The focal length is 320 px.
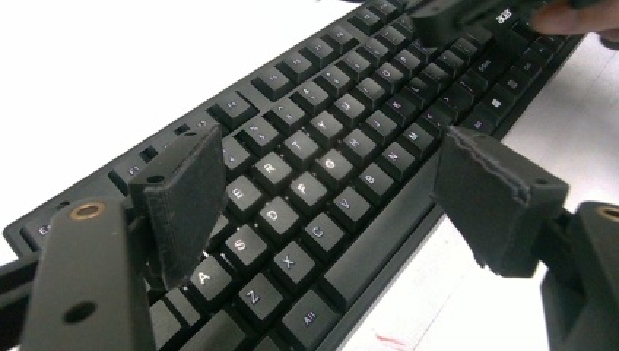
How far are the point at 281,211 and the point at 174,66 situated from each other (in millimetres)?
124

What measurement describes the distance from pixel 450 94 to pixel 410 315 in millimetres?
125

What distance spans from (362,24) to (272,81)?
0.078m

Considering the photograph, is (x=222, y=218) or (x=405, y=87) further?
(x=405, y=87)

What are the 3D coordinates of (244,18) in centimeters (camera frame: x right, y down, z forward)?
(-4.6, -11.3, 22.8)

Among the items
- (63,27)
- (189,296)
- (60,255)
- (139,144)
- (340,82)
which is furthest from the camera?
(63,27)

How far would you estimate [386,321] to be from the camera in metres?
0.142

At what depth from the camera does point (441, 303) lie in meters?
0.148

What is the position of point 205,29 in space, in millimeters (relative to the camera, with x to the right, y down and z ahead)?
(-71, -100, 217)

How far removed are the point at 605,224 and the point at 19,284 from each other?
4.74 inches

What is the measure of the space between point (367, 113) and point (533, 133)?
119 millimetres

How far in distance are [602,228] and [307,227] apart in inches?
3.85

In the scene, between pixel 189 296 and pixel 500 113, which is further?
pixel 500 113

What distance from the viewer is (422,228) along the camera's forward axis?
0.151 meters

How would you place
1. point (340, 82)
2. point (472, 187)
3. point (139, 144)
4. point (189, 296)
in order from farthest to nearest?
point (340, 82), point (139, 144), point (189, 296), point (472, 187)

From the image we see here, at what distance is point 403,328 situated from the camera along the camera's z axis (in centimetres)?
14.1

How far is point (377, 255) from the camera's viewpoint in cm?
13.9

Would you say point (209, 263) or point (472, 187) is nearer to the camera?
point (472, 187)

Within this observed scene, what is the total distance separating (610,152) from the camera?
8.04 inches

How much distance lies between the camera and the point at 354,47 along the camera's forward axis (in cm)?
20.1

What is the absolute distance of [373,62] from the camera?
19.4cm

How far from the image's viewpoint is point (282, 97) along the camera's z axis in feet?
0.568

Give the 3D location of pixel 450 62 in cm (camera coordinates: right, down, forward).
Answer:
(8.9, -7.1, 19.7)
